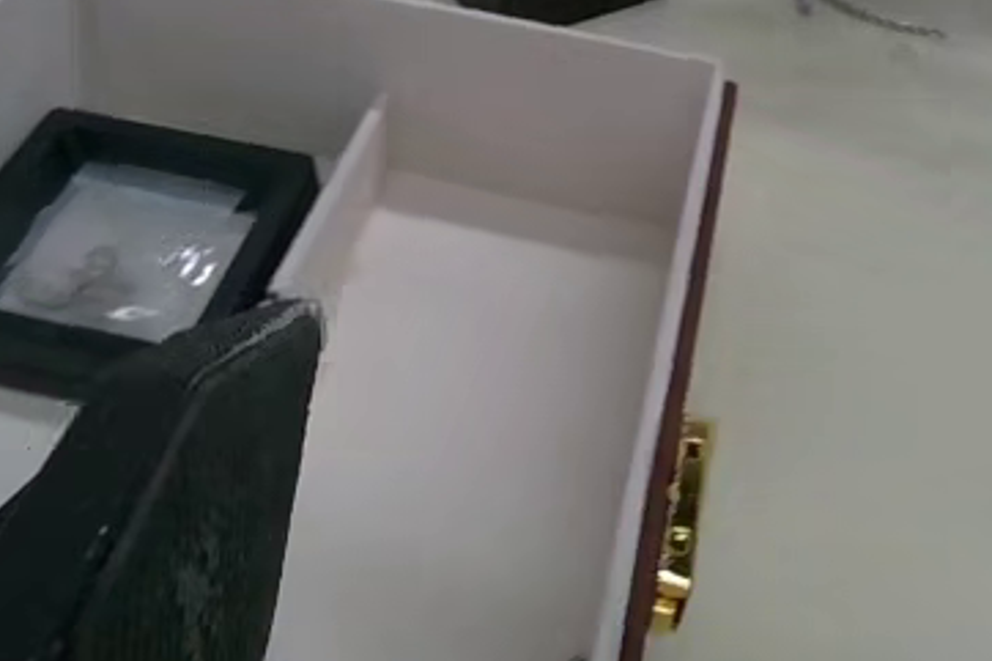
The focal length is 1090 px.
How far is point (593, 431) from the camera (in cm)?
23.5
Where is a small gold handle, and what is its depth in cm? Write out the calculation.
Position in the image: (694, 451)
Edges: (667, 631), (698, 422)
Apparent size = √((698 − 667)² + (631 − 422)²) = 211 px
Physical size ≈ 3.6 cm
Distance = focal length × physical size ÷ apparent size = 1090 × 3.6 ÷ 211 = 18.6 cm
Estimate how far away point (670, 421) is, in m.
0.185
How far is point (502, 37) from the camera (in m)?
0.249
